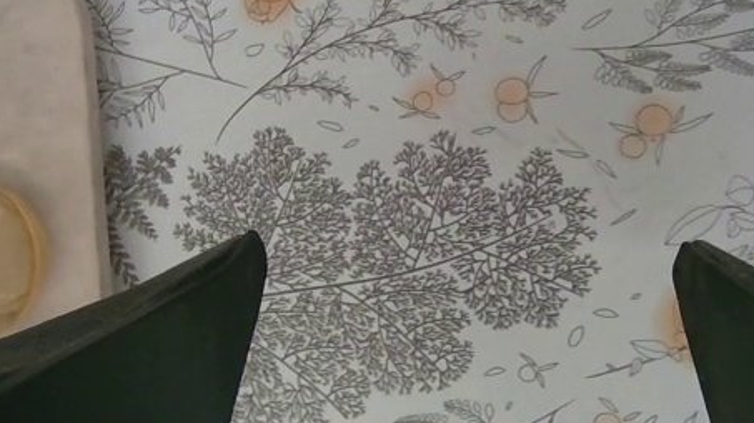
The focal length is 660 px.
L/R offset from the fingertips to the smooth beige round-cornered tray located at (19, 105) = Left by 6.5 inches.
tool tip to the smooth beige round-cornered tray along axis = 3.5 inches.
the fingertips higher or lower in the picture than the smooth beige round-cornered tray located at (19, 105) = Lower.
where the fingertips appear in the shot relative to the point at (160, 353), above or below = Above.
